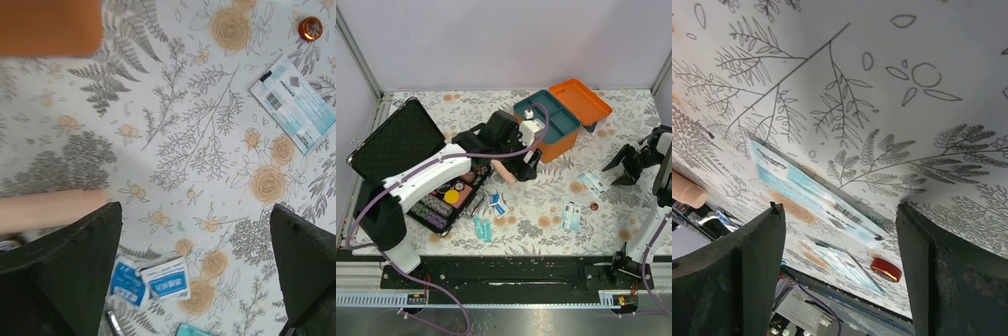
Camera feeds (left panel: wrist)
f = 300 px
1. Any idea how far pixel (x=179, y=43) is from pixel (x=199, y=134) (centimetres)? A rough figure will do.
I'd say 10 centimetres.
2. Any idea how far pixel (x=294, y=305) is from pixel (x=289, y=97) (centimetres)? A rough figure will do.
I'd say 27 centimetres.
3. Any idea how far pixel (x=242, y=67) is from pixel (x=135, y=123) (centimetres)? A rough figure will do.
I'd say 13 centimetres.
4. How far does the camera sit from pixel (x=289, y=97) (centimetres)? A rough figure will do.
Roughly 32 centimetres from the viewpoint.
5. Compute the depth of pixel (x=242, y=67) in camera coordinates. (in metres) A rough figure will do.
Estimated at 0.32 metres.
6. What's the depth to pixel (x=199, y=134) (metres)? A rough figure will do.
Estimated at 0.32 metres.
